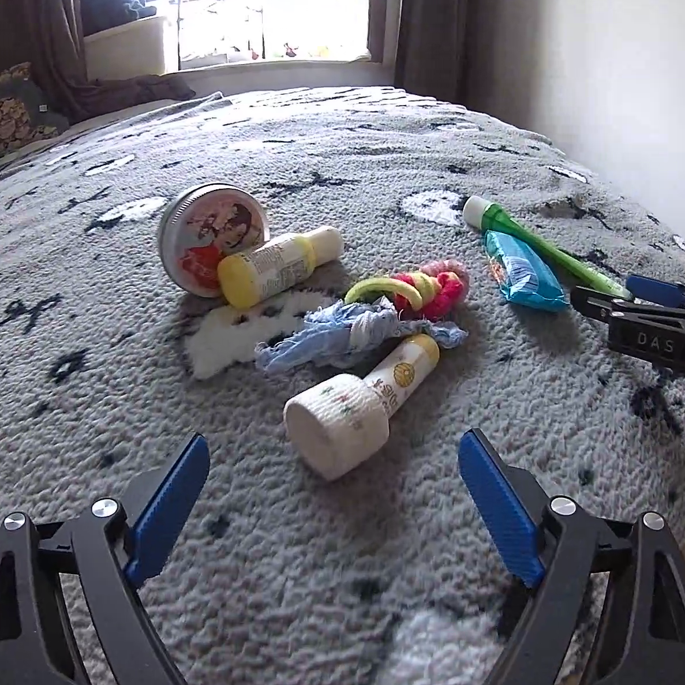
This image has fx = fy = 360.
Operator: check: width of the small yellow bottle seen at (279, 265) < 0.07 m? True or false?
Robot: true
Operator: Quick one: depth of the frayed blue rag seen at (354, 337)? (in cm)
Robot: Somewhere near 15.7 cm.
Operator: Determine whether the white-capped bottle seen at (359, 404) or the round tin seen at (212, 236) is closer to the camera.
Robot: The white-capped bottle is closer.
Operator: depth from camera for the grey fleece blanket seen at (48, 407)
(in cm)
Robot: The camera is 14.3 cm from the grey fleece blanket seen at (48, 407).
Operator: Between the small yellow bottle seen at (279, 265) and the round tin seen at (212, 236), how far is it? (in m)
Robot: About 0.043 m, straight-line.
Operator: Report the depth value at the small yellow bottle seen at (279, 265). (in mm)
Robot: Its depth is about 192 mm.
